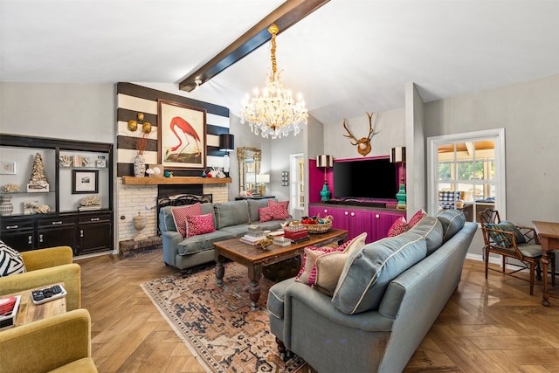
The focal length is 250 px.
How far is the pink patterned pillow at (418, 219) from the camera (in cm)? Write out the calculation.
Edges: (408, 227), (425, 211)
True span ≈ 25.0 cm
Apparent span = √((425 - 408)² + (227 - 211)²) = 23 px
Distance = focal length · true span / apparent span = 250 · 25.0 / 23 = 271.7 cm
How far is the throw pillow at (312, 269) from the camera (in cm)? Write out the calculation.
Edges: (345, 243), (310, 285)
True span ≈ 38.2 cm
Apparent span = √((345 - 310)² + (285 - 243)²) = 55 px
Distance = focal length · true span / apparent span = 250 · 38.2 / 55 = 173.6 cm
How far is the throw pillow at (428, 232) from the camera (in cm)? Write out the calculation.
Edges: (418, 221), (440, 246)
True span ≈ 26.0 cm
Apparent span = √((440 - 418)² + (246 - 221)²) = 33 px
Distance = focal length · true span / apparent span = 250 · 26.0 / 33 = 197.0 cm
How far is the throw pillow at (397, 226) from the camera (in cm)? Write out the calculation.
Edges: (386, 236), (407, 222)
True span ≈ 25.9 cm
Apparent span = √((407 - 386)² + (236 - 222)²) = 25 px
Distance = focal length · true span / apparent span = 250 · 25.9 / 25 = 259.0 cm
